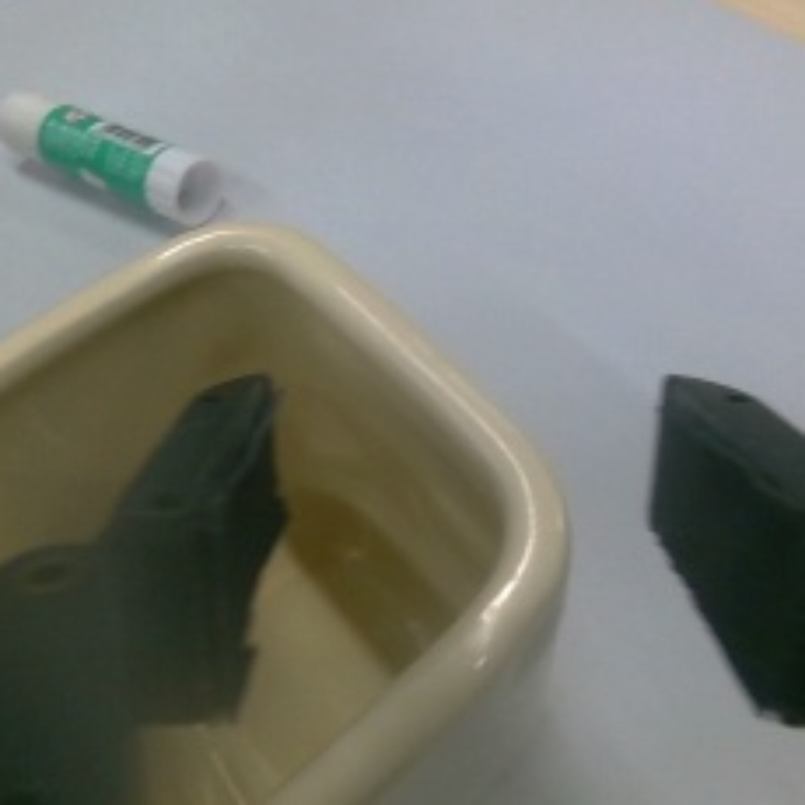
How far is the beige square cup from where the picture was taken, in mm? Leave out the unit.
190

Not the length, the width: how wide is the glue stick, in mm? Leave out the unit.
24

